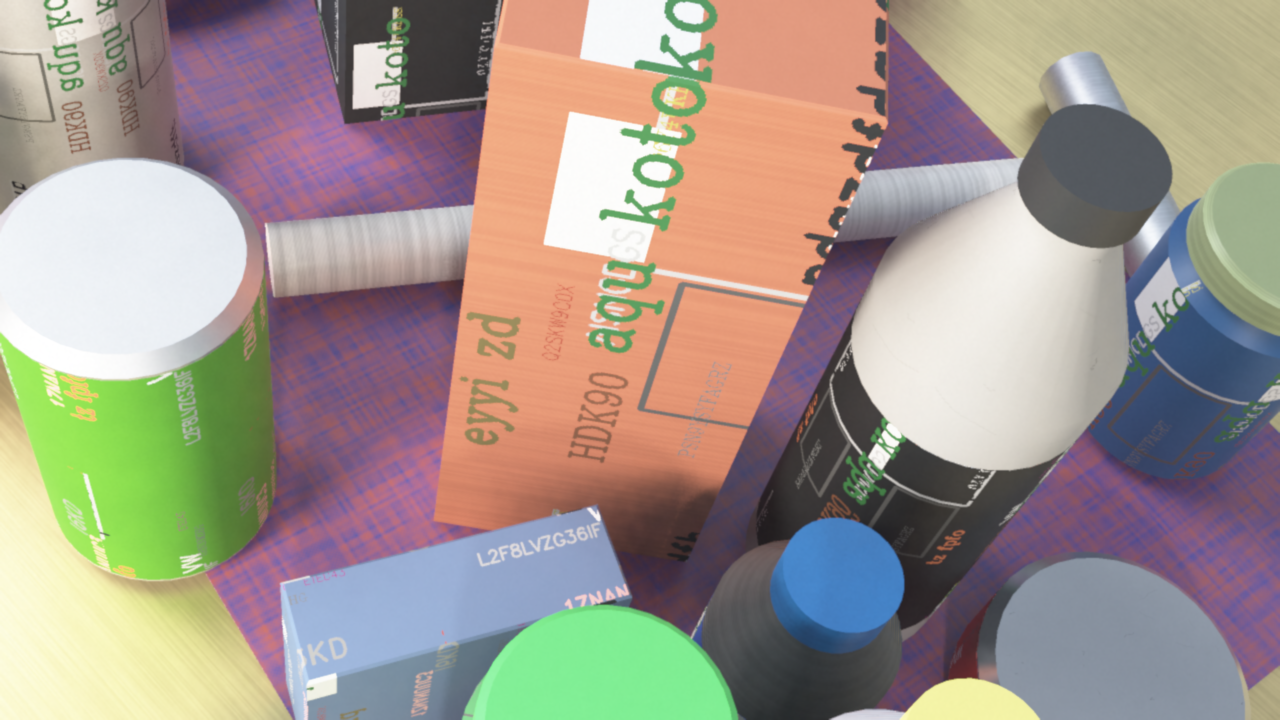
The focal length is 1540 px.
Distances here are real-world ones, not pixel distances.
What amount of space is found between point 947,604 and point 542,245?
0.213 meters

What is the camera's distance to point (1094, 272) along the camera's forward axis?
345 mm

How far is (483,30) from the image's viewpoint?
538 mm

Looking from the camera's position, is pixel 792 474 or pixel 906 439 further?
pixel 792 474

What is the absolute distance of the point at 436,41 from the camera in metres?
0.536

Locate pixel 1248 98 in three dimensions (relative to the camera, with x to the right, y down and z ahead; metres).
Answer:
(0.258, -0.111, 0.651)

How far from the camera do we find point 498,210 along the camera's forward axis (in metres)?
0.349

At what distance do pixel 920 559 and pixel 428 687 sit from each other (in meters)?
0.138

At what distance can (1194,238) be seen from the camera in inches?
18.54

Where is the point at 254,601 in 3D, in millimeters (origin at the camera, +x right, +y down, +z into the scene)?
(-115, 72, 458)

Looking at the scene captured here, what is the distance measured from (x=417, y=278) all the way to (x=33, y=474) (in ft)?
0.442

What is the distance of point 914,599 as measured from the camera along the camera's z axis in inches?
17.70

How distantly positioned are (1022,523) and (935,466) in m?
0.147

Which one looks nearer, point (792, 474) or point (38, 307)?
point (38, 307)

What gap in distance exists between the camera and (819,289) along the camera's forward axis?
55.7cm

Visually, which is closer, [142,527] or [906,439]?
[906,439]

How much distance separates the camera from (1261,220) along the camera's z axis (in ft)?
1.535
